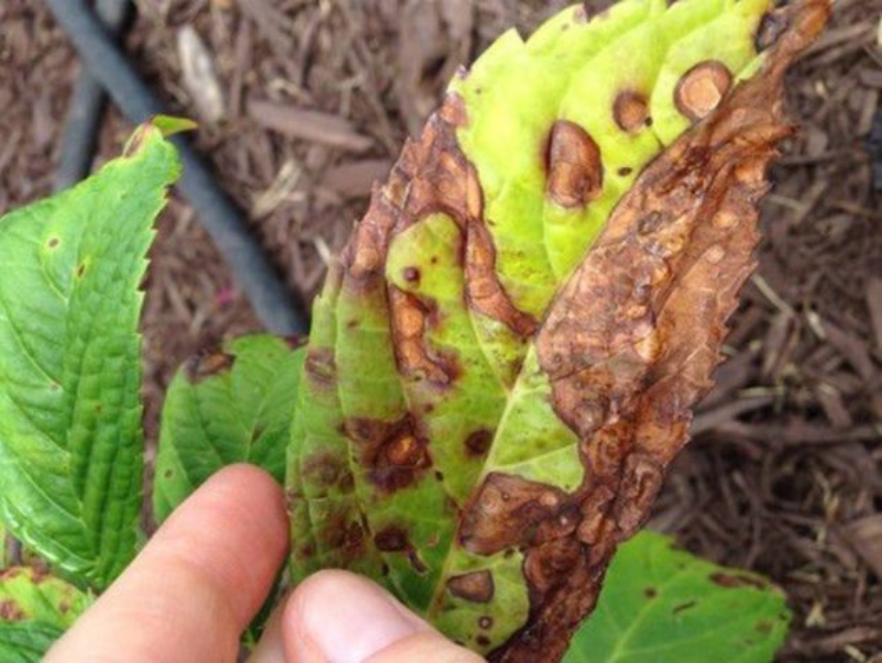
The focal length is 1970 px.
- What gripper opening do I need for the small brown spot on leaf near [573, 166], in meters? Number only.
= 0.009
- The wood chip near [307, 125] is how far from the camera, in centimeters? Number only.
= 63.3
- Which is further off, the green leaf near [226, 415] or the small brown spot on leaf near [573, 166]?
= green leaf
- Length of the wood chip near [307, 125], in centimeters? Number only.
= 4.2
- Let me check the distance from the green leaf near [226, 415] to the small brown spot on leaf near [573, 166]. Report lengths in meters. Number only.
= 0.122
